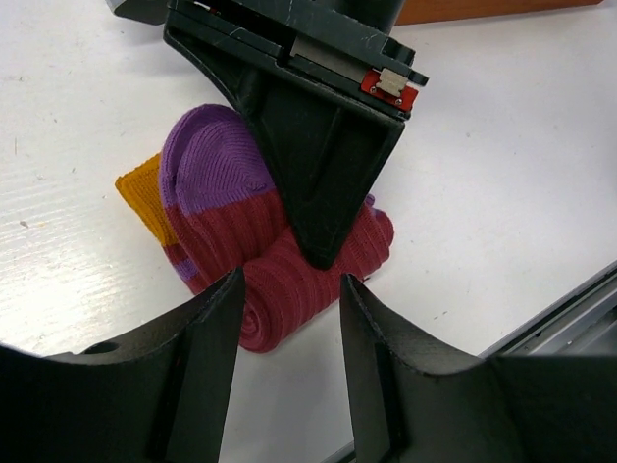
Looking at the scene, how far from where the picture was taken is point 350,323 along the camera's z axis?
0.377 ft

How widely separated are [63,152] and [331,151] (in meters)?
0.137

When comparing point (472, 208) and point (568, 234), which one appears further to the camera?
point (568, 234)

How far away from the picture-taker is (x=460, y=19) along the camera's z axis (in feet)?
1.056

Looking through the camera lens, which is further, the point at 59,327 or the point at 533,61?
the point at 533,61

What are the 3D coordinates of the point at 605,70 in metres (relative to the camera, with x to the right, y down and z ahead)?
(0.292, -0.158, 0.376)

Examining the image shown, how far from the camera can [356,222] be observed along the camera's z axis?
17.7 cm

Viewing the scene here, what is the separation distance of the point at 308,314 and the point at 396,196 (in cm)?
11.0

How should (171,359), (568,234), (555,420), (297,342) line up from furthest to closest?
(568,234)
(297,342)
(171,359)
(555,420)

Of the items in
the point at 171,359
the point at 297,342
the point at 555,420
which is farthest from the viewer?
the point at 297,342

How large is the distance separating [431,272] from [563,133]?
0.646 ft

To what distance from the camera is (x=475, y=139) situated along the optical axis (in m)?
0.290

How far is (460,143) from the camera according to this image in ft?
0.931

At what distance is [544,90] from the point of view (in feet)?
1.101

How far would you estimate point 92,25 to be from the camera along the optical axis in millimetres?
214

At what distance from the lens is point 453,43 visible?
312 millimetres

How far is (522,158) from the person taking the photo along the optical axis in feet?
0.991

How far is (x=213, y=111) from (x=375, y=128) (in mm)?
80

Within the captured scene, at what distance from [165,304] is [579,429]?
18.3cm

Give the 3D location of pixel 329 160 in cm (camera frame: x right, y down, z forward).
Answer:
(0.9, -3.0, 16.0)

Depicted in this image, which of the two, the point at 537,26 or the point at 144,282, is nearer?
the point at 144,282

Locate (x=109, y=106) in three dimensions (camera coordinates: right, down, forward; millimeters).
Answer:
(-107, -67, 205)

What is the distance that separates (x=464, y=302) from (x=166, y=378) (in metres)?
0.219
